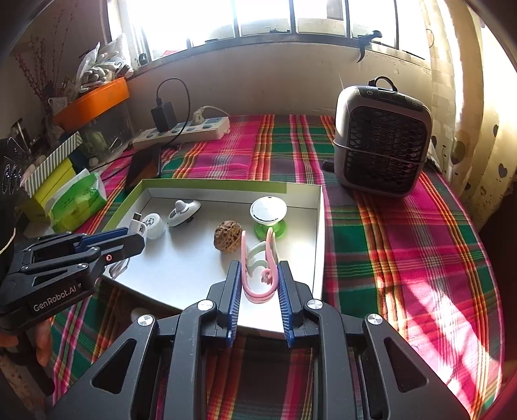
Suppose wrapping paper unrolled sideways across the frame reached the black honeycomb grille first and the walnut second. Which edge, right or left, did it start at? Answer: Right.
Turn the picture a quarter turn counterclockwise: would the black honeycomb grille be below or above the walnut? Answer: Above.
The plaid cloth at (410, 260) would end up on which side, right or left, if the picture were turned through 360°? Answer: Right.
